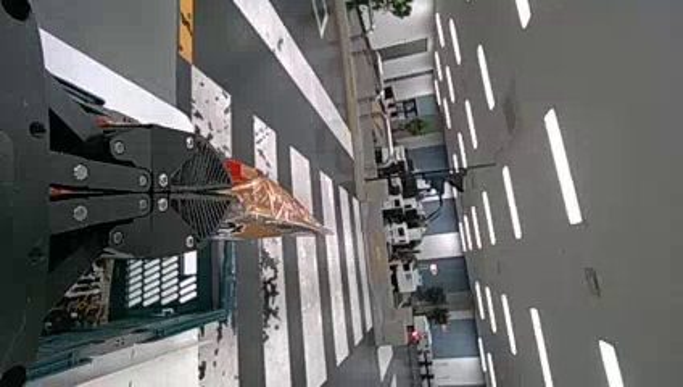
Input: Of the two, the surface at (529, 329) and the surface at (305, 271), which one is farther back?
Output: In this photo, of the surface at (529, 329) and the surface at (305, 271), the more distant one is the surface at (529, 329).
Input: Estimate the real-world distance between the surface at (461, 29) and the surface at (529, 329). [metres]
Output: The distance separating the surface at (461, 29) and the surface at (529, 329) is roughly 6.52 metres.
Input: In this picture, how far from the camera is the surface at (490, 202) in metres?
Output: The camera sees the surface at (490, 202) at a depth of 7.87 metres.
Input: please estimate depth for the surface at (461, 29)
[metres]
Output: The surface at (461, 29) appears at a camera distance of 8.08 metres.
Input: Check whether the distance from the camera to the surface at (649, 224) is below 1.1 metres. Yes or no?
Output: No.
